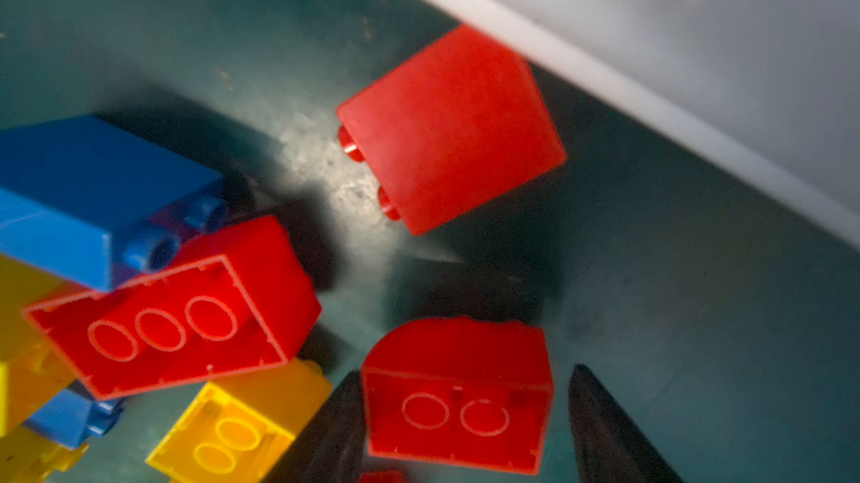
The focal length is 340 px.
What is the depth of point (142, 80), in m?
0.09
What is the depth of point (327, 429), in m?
0.07
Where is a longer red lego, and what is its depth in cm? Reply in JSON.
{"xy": [450, 129], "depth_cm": 7.0}
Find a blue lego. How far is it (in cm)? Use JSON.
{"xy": [94, 204], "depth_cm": 7.2}
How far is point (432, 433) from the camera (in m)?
0.09
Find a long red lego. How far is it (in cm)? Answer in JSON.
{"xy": [456, 377], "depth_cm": 8.2}
